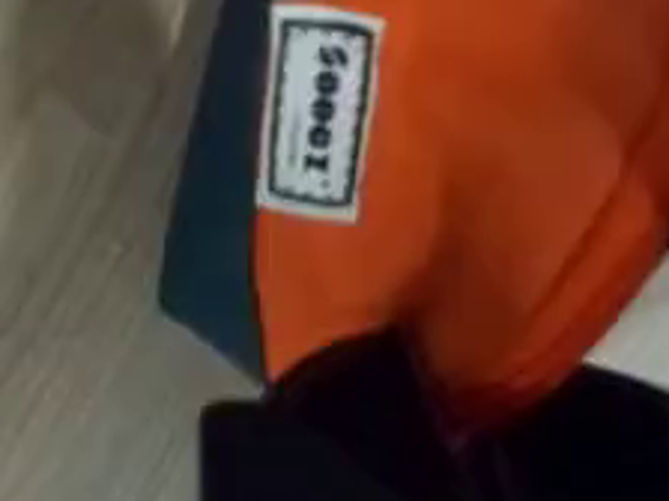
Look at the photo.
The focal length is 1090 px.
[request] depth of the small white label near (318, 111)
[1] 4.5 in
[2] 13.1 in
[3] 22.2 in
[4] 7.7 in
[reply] 4
